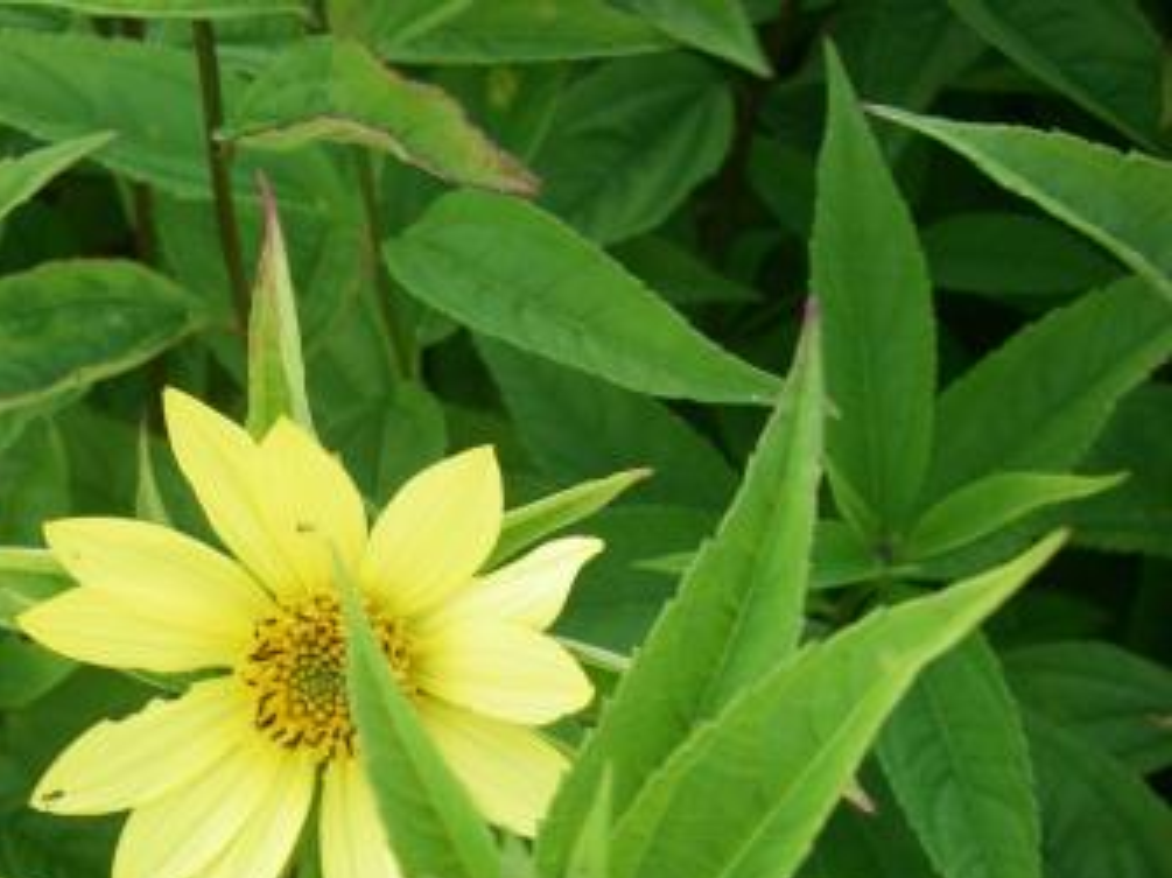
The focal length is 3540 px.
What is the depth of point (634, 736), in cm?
34.0
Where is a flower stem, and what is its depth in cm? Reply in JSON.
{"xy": [222, 169], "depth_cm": 43.9}
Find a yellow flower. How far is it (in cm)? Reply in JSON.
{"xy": [292, 666], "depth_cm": 39.3}
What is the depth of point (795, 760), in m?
0.323
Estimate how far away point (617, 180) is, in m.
0.514
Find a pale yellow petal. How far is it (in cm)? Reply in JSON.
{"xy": [159, 571], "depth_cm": 38.2}
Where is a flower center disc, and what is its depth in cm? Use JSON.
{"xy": [309, 676], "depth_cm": 39.5}
